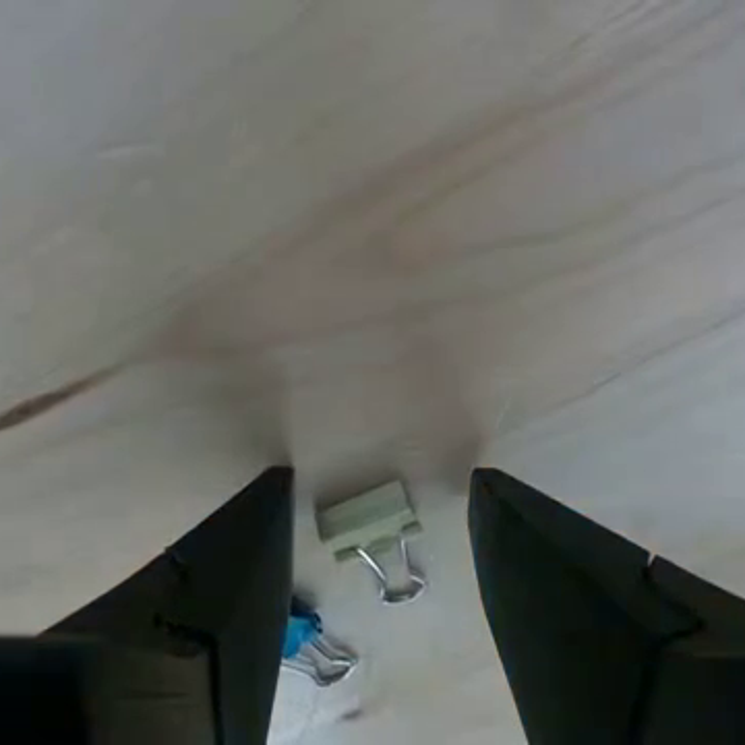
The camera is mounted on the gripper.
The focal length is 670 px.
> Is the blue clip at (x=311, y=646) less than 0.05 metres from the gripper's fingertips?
yes
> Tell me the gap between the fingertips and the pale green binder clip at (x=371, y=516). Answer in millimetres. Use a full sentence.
Measured from the fingertips, the pale green binder clip at (x=371, y=516) is 5 millimetres away.
